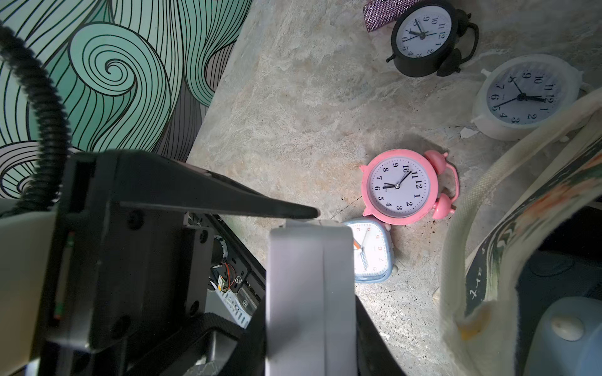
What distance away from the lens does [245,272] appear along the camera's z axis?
0.464 m

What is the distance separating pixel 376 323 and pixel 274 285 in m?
0.344

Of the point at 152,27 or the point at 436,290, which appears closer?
the point at 436,290

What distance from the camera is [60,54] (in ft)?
1.300

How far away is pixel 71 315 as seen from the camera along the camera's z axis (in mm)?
74

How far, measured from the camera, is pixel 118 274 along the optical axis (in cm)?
8.2

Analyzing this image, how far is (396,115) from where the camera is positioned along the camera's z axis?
1.150ft

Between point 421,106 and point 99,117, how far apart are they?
679 millimetres

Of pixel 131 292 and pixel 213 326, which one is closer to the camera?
pixel 131 292

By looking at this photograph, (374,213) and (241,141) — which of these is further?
(241,141)

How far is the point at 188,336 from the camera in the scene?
0.349 ft

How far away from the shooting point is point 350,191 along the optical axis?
378mm

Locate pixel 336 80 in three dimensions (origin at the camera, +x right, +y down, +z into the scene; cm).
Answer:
(5.9, -18.8, 40.5)

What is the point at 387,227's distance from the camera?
1.056ft

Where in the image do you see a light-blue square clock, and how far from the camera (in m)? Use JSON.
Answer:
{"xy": [371, 254], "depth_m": 0.332}

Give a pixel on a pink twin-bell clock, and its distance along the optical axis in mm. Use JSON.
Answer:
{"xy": [401, 186], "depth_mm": 320}

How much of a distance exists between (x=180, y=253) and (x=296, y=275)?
0.085 metres

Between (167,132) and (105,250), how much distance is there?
641mm

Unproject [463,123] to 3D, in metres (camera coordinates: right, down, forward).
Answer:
(0.228, -0.084, 0.307)
